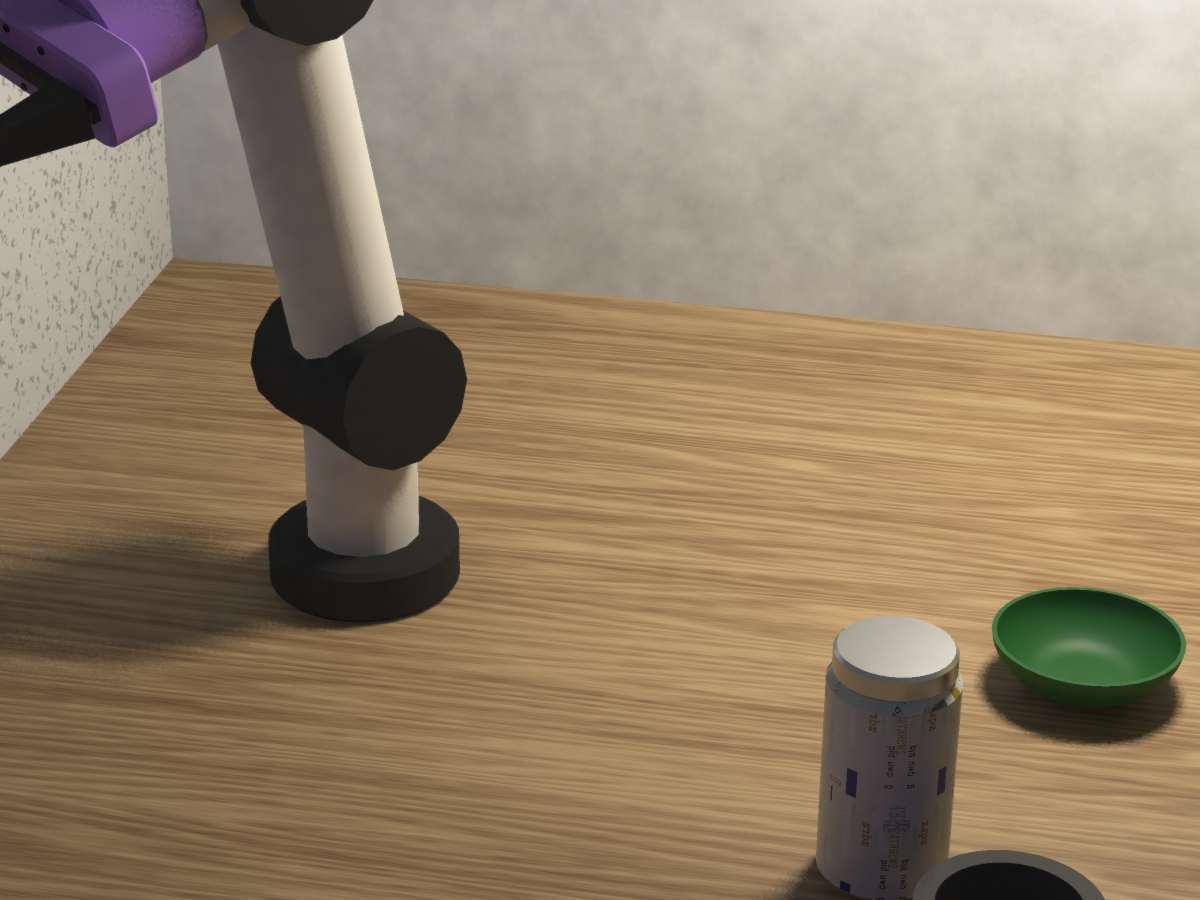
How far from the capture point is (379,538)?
5.609 feet

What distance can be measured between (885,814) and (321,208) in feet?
1.576

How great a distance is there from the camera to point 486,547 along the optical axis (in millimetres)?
1796

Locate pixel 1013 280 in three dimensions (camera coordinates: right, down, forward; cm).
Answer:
(31.4, -12.9, 208.6)

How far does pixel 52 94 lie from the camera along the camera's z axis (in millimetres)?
1426

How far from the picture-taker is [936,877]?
1396 mm

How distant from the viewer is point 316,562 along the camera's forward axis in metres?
1.705

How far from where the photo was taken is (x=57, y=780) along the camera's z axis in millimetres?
1551

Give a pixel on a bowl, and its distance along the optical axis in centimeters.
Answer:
(1088, 645), 168.2 centimeters

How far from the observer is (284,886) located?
146.4cm

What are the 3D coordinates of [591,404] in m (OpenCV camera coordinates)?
(-0.006, -0.033, 1.986)

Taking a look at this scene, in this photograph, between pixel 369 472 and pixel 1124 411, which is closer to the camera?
pixel 369 472

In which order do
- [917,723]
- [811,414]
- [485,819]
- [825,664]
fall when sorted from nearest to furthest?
[917,723], [485,819], [825,664], [811,414]

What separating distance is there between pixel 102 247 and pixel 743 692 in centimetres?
68.7

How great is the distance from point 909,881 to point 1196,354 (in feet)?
2.467

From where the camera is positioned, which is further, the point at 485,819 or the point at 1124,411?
the point at 1124,411

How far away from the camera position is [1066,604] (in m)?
1.690

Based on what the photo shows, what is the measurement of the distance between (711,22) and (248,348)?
0.424m
